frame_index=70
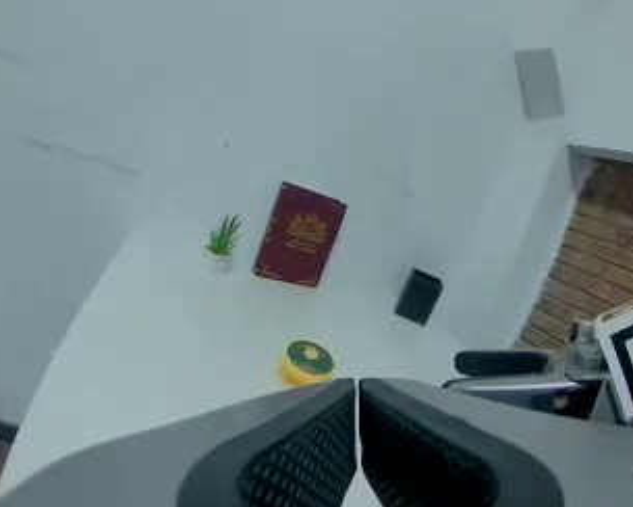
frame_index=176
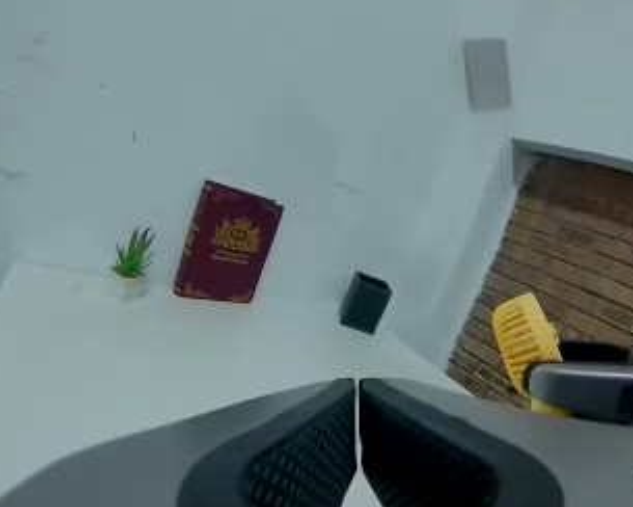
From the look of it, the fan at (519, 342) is 7 inches from the camera.
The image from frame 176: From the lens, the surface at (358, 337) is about 28 inches away.
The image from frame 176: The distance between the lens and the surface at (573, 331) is 28 inches.
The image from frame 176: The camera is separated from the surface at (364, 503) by 12 inches.
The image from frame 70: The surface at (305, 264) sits 29 inches from the camera.
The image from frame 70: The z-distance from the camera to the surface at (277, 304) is 25 inches.
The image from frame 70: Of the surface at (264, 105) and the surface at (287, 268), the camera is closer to the surface at (264, 105).
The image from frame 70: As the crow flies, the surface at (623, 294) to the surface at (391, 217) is 28 inches.
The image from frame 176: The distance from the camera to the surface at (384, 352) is 26 inches.
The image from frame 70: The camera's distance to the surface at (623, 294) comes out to 26 inches.
